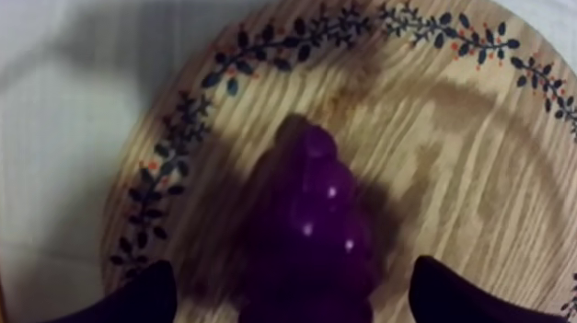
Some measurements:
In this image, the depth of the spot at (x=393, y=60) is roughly sixteen centimetres.
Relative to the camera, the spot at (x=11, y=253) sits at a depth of eighteen centimetres.
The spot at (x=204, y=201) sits seventeen centimetres from the camera.
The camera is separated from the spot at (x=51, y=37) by sixteen centimetres.
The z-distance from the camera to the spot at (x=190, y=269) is eighteen centimetres.
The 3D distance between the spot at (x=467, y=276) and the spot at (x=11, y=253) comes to twenty-nine centimetres.
